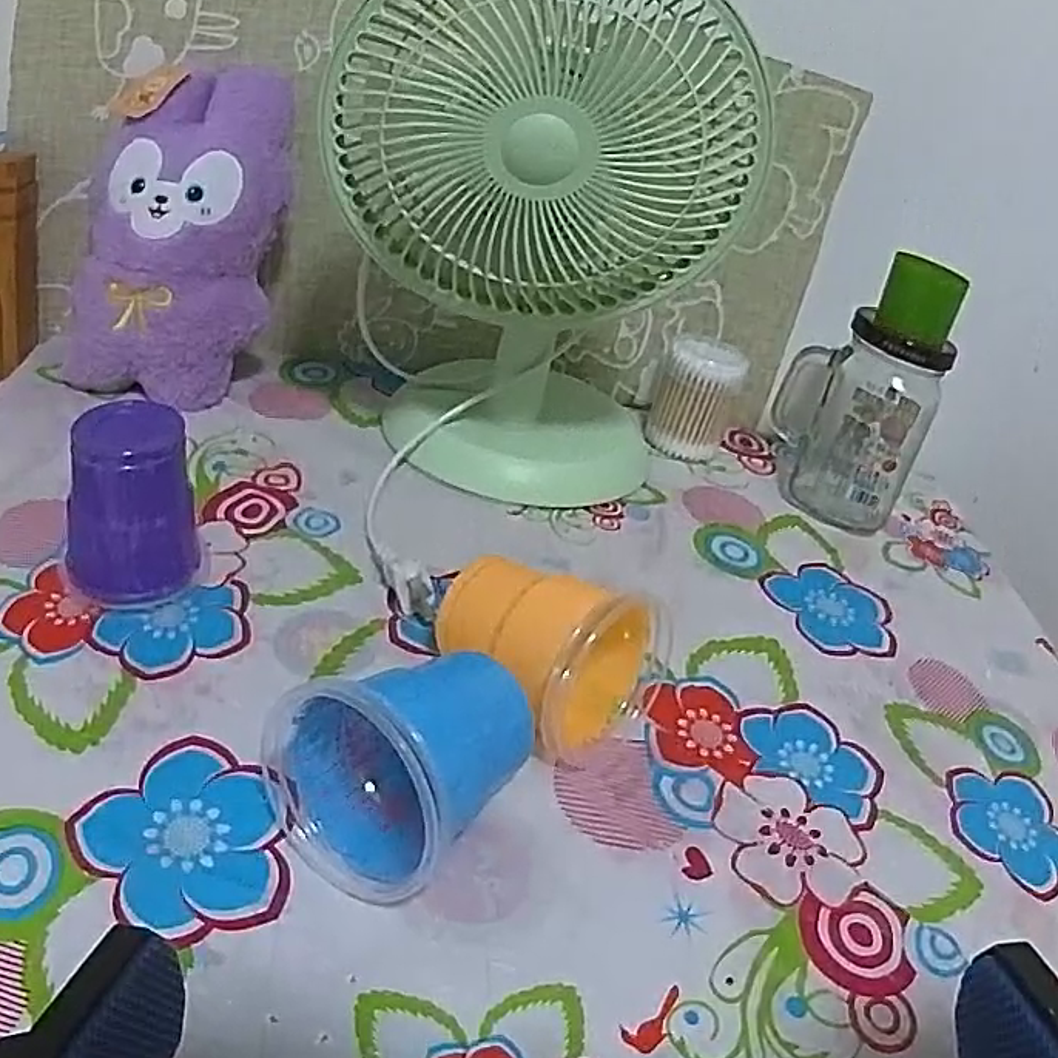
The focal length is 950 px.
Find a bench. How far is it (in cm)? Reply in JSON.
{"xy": [1046, 653], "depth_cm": 56.7}
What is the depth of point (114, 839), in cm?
31.1
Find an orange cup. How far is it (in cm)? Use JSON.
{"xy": [554, 643], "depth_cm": 36.1}
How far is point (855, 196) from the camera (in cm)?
60.8
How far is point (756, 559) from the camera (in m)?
0.562
